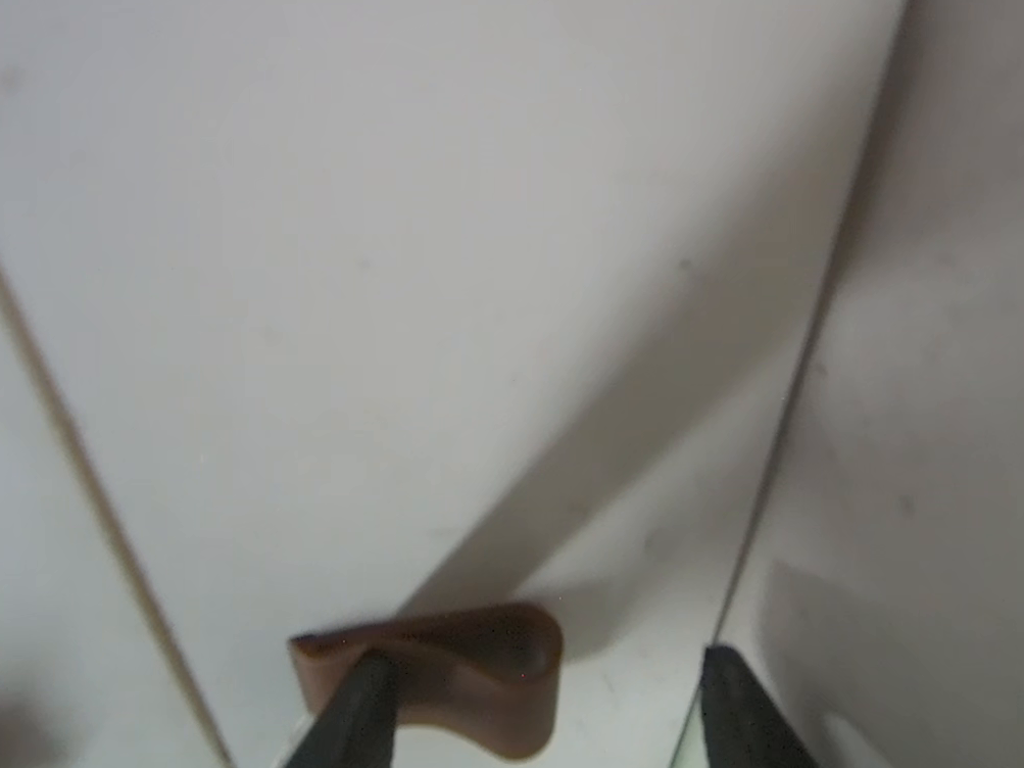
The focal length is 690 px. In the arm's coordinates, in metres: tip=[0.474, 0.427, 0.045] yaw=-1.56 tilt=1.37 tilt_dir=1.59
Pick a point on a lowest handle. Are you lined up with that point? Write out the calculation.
Lowest handle: pixel (493, 676)
Where the gripper would land if lowered vertically: (546, 677)
Offset right in the image ≈ 0.000 m
Offset up in the image ≈ 0.002 m
Image right, in the arm's axes = (cos(yaw), sin(yaw)) = (cos(-1.56), sin(-1.56)) = (0.011, -1.000)
Image up, in the arm's axes = (-sin(yaw), cos(yaw)) = (1.000, 0.011)
Move = offset right * image right + offset up * image up = 0.000 * (0.011, -1.000) + 0.002 * (1.000, 0.011) = (0.002, 0.000) m
Goal = tip + move = (0.474, 0.427) + (0.002, 0.000) = (0.476, 0.427) m
Length of the move = sqrt(0.002^2 + 0.000^2) = 0.002 m
Lined up (within 0.02 m)? 0.002 < 0.02, so yes
